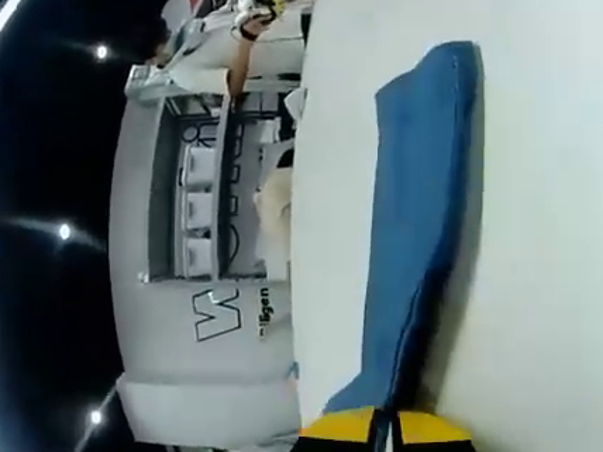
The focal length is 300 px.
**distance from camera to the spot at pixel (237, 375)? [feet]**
8.2 feet

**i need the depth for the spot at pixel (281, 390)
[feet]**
7.5 feet

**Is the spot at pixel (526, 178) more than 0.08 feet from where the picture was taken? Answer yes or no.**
Yes

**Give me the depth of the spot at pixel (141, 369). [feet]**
8.1 feet

